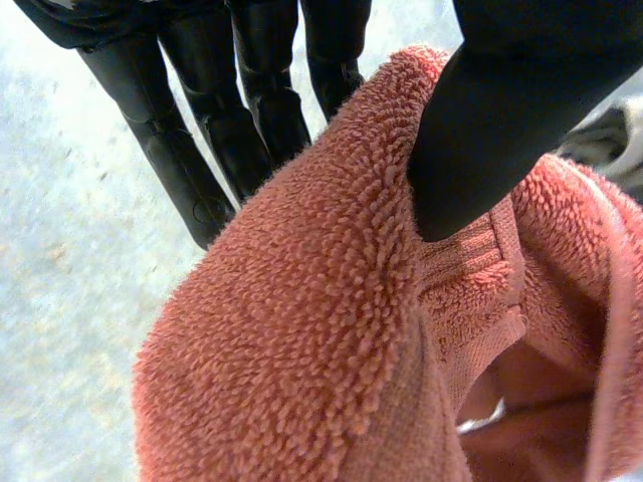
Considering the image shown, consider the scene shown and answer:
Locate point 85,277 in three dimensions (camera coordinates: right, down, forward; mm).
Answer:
(-374, 53, 618)

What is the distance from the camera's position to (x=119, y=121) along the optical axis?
65.2cm

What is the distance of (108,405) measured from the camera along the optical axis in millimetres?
619

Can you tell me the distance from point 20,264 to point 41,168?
151 millimetres

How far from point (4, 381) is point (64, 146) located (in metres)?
0.363

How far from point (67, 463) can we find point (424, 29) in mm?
1088

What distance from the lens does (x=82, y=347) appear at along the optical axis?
2.003ft

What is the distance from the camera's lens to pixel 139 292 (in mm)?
647

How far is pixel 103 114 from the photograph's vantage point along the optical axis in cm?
64.4

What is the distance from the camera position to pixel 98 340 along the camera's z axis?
2.032 feet

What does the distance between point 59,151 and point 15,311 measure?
254 millimetres

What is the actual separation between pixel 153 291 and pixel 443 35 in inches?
33.73

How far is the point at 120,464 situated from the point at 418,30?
1043 mm

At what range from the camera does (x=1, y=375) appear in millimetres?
570

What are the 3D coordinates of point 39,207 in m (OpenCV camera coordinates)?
(-0.435, -0.057, 0.601)

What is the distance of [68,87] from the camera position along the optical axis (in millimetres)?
627

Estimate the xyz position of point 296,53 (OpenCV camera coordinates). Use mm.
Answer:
(-51, -380, 782)

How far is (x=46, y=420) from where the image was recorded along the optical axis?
0.587 metres
